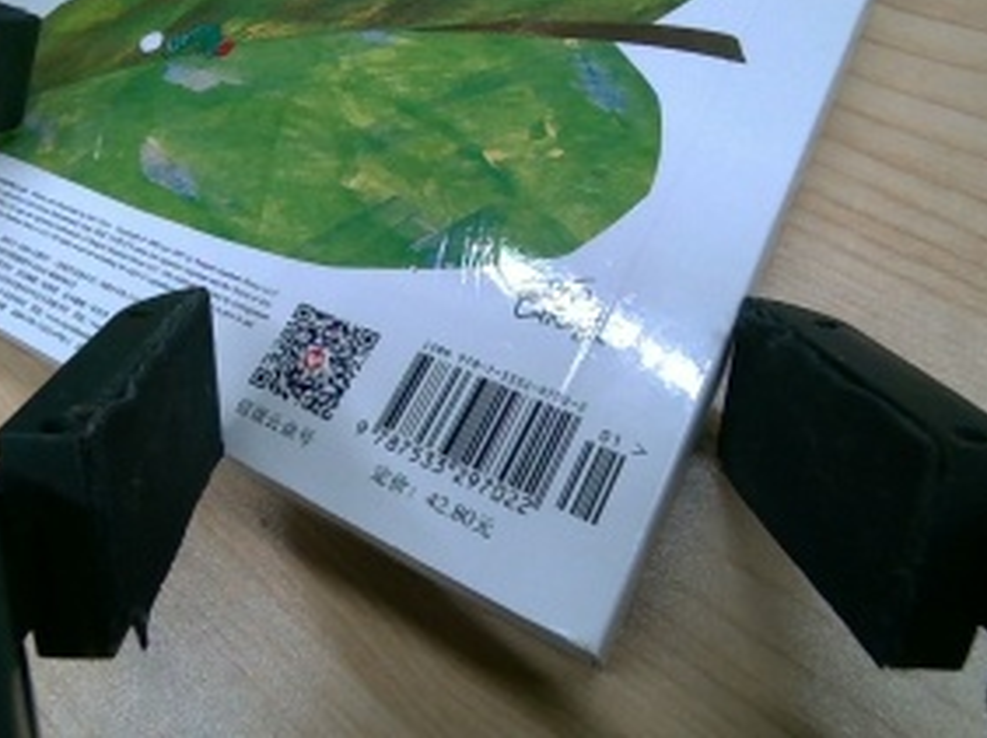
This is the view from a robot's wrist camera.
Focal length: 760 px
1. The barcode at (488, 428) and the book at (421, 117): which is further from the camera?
book
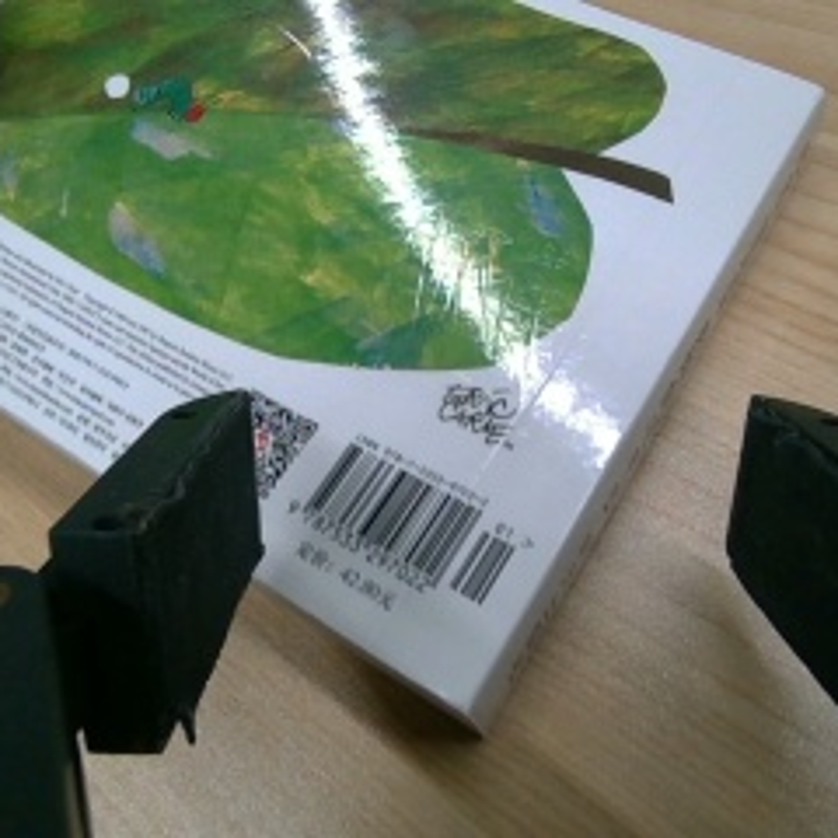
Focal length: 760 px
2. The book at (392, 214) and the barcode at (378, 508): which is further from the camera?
book
